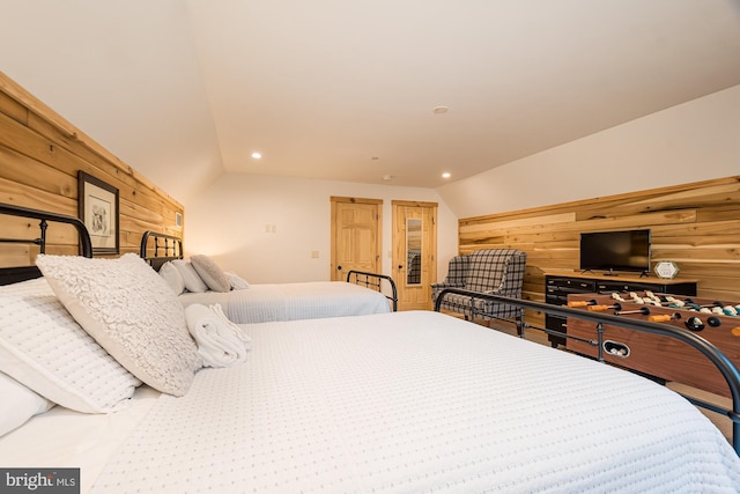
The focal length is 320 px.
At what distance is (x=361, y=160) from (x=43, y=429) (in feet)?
12.1

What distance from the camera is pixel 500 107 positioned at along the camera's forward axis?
2.56 metres

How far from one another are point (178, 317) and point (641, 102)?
11.1ft

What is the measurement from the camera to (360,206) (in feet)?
17.5

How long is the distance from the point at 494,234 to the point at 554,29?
152 inches

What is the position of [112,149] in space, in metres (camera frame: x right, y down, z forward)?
(-1.66, -0.63, 2.07)

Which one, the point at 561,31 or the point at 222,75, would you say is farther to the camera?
the point at 222,75

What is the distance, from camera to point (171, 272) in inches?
95.0

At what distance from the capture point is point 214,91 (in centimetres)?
231

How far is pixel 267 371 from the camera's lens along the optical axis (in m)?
1.06

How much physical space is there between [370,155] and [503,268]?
238cm

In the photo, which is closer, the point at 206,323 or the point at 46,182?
the point at 206,323

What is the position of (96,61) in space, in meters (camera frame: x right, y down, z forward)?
(-1.21, -0.82, 1.42)

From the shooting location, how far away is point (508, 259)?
4.36 meters

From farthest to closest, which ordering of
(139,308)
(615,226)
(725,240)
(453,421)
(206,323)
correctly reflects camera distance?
(615,226) → (725,240) → (206,323) → (139,308) → (453,421)

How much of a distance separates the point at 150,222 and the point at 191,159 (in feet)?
2.36

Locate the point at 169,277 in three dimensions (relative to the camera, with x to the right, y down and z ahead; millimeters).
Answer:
(-1485, 223, 2369)

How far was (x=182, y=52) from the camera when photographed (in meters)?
1.76

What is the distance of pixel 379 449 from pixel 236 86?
241cm

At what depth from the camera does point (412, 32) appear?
67.9 inches

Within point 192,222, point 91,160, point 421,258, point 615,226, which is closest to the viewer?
point 91,160

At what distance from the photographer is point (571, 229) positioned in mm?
4074
